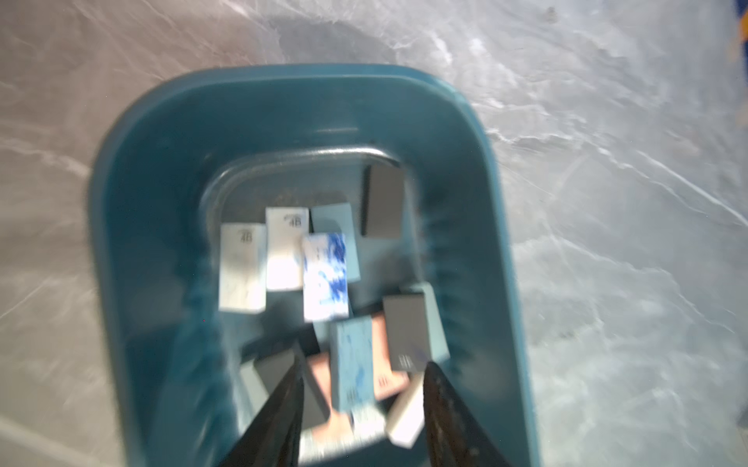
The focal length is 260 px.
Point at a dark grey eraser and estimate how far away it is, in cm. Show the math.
Pixel: (385, 197)
Opposite edges: (381, 237), (387, 165)
Size in the image = √((387 - 381)² + (237 - 165)²) = 72 px
Actual size ≈ 4.4 cm
Depth = focal length × actual size / size in the image = 260 × 4.4 / 72 = 15.9 cm
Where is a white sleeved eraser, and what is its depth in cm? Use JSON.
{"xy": [403, 427], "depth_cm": 16.0}
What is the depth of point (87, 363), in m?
0.138
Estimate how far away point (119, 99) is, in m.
0.144
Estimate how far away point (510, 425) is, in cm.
13.7
